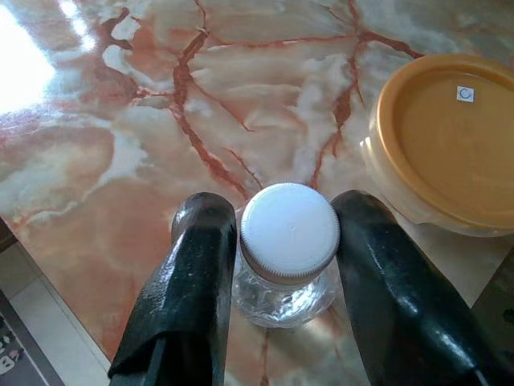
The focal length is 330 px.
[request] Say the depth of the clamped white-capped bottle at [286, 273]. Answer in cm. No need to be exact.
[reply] 9
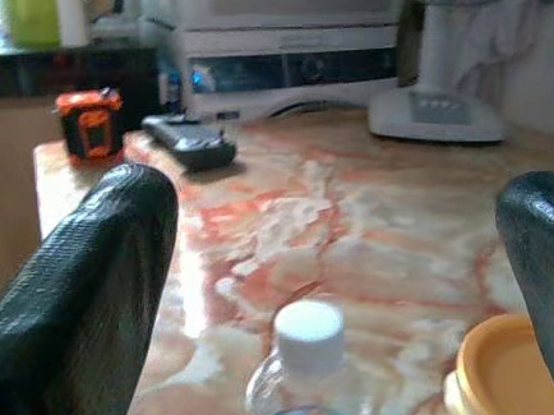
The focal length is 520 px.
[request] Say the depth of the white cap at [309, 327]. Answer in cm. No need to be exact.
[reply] 22
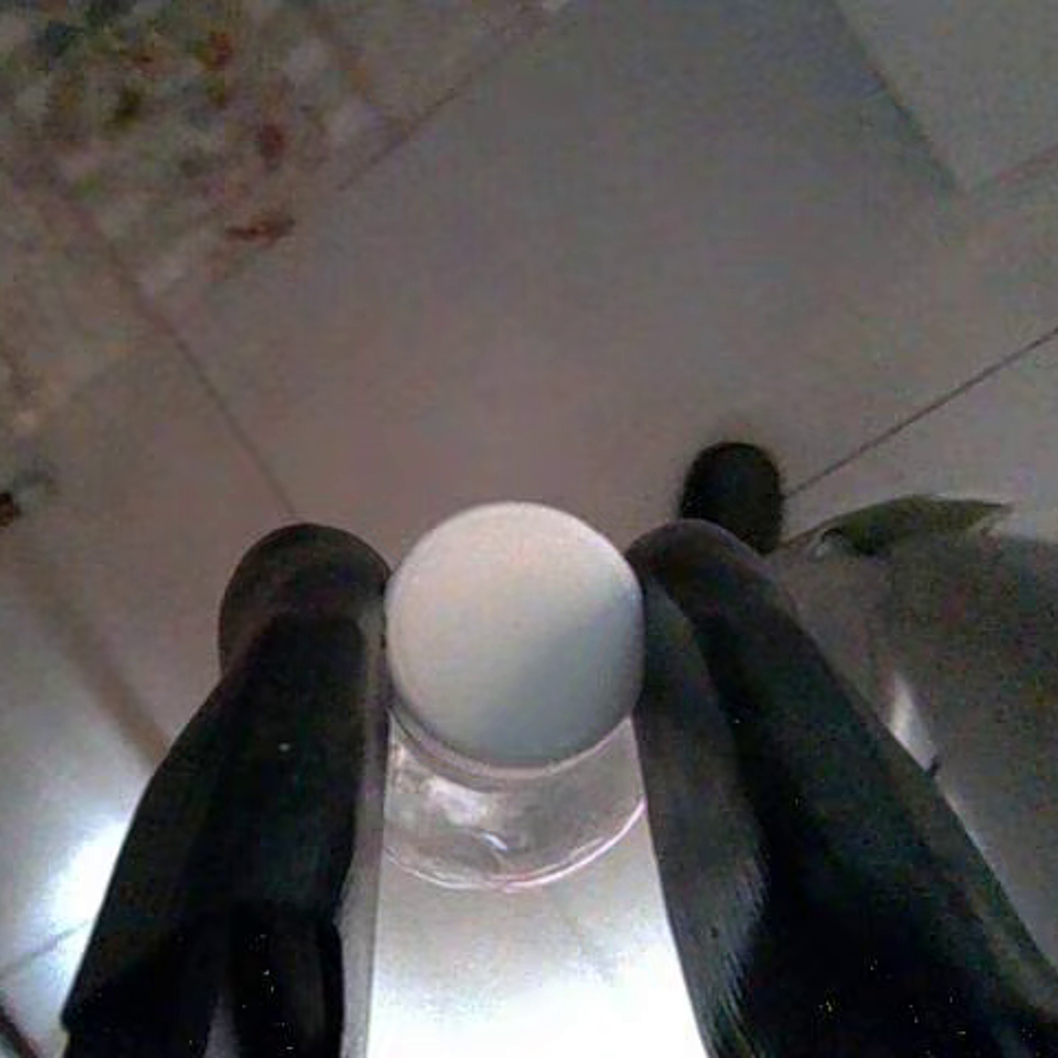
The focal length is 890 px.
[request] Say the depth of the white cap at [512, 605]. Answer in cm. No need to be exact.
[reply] 9
